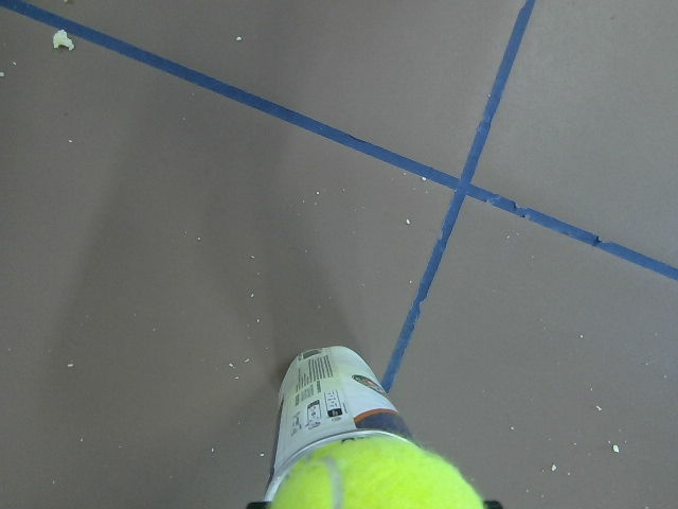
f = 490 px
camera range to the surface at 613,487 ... 42 cm
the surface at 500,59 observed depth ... 41 cm
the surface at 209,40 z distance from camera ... 39 cm
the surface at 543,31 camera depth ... 41 cm
